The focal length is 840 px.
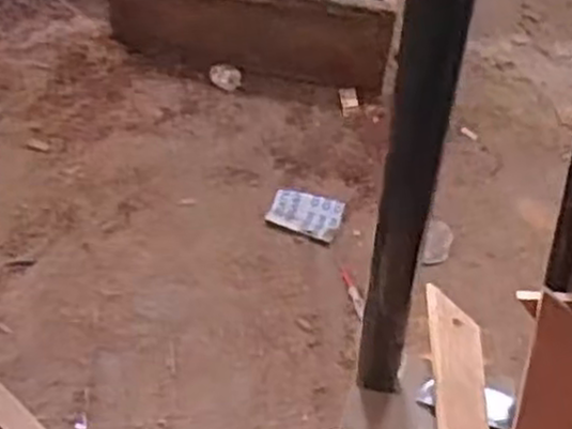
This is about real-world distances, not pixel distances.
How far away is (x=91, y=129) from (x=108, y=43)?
164 millimetres

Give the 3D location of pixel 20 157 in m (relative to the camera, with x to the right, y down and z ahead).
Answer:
(-0.385, -0.080, 1.253)

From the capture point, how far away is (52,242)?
1186 mm

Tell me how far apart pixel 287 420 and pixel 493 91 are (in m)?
0.648

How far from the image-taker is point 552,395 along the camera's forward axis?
50.3 cm

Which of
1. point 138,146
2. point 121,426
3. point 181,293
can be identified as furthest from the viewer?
point 138,146

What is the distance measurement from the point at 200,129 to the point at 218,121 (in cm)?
3.3

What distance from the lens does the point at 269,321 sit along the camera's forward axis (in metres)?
1.106

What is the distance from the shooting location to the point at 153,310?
111.1cm

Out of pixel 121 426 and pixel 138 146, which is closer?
pixel 121 426

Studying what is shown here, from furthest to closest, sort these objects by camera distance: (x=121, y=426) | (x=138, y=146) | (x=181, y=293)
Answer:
(x=138, y=146), (x=181, y=293), (x=121, y=426)

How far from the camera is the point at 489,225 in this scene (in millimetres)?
1195

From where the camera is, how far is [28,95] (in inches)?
51.32

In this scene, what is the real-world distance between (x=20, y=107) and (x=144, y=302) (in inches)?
15.24

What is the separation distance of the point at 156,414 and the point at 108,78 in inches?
21.70

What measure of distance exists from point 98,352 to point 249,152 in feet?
1.254

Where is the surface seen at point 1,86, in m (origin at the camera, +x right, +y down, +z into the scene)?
(-0.428, -0.191, 1.309)

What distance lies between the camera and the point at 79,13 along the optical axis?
1.432 meters

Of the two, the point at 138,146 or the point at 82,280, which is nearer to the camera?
the point at 82,280

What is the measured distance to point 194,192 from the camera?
1224 mm

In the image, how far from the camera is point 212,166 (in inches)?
49.46

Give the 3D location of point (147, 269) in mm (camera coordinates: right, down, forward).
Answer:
(-189, 75, 1150)

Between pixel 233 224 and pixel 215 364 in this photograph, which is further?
pixel 233 224
